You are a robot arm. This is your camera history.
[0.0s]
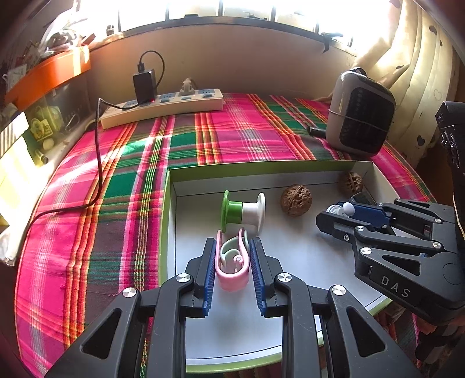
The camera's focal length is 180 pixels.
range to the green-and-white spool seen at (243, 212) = 0.131 metres
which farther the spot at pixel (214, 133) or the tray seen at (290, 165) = the spot at pixel (214, 133)
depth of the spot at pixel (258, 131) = 0.264 metres
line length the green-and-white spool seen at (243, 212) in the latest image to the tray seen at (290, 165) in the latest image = 0.071 metres
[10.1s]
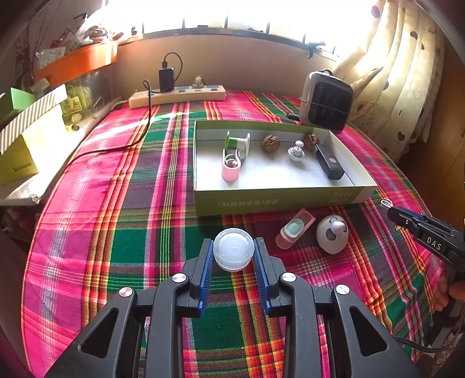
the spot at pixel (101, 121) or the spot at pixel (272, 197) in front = the spot at pixel (272, 197)
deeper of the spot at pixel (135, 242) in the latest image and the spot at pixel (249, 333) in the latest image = the spot at pixel (135, 242) in the latest image
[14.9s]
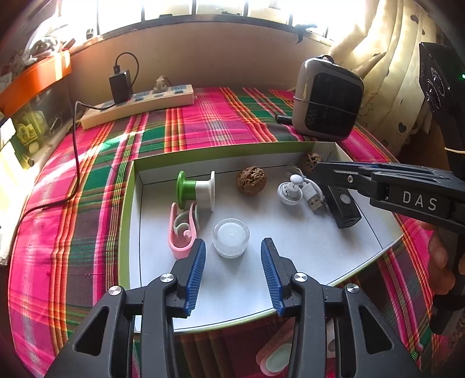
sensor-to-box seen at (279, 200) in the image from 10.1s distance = 0.172 metres
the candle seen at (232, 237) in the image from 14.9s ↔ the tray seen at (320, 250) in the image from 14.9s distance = 0.083 metres
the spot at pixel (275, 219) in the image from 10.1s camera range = 0.184 metres
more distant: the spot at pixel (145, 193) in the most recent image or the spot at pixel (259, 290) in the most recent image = the spot at pixel (145, 193) in the most recent image
